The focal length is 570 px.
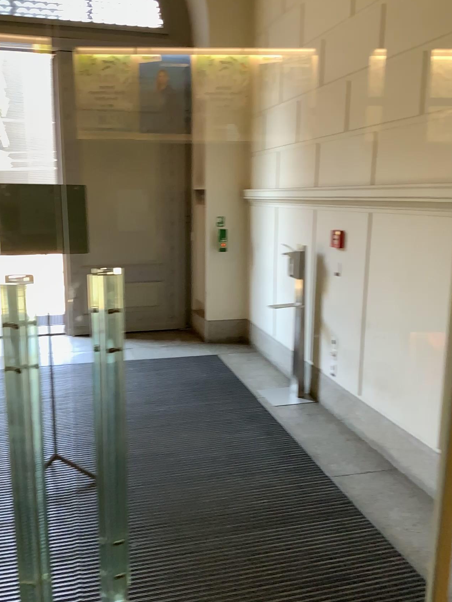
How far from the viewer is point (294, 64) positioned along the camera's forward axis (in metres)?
4.93

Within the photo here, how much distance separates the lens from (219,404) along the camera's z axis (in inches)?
191

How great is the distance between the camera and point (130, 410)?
15.2ft

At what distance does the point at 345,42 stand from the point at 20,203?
8.35 feet

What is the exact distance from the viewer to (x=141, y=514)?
10.4ft

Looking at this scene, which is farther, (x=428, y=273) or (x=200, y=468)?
(x=200, y=468)

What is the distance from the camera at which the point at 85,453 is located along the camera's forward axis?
12.7 ft

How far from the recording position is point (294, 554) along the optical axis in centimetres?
284

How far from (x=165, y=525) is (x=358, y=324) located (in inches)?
75.8

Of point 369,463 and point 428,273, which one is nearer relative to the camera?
point 428,273

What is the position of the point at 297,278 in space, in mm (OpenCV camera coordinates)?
(614, -192, 4928)

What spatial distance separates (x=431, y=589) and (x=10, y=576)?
1896mm

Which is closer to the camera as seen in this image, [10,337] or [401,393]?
[10,337]

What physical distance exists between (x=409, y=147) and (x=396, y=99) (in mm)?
361

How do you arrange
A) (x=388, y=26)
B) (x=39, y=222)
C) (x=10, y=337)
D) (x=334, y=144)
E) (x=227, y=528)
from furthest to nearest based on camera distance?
(x=334, y=144) → (x=388, y=26) → (x=39, y=222) → (x=227, y=528) → (x=10, y=337)

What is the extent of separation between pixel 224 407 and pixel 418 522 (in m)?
2.01

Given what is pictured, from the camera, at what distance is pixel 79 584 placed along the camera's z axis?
2602 millimetres

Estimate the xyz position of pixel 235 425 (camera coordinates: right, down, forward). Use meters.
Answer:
(0.07, 0.97, 4.41)

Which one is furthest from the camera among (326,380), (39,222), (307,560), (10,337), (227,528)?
(326,380)

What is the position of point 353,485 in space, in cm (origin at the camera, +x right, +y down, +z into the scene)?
(79, 114, 352)

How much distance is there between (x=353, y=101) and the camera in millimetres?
3981

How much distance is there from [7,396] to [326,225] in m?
3.32

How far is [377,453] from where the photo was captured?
387cm
